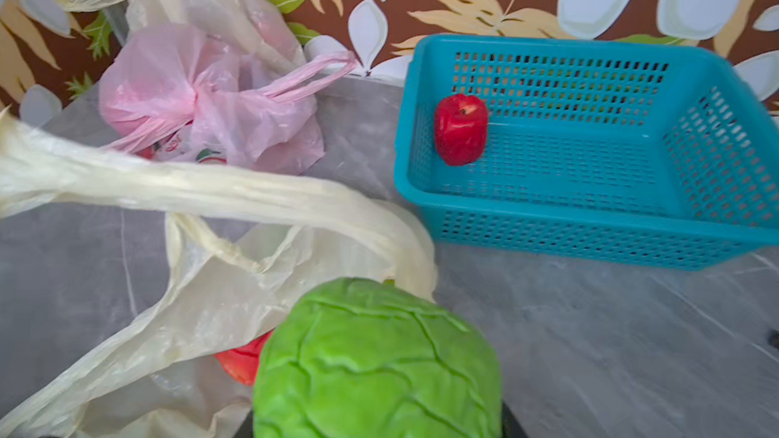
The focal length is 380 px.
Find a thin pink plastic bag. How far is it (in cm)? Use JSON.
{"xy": [188, 92], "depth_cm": 42.5}
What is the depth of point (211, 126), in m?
0.41
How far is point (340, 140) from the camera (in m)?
0.53
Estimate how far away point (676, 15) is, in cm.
45.2
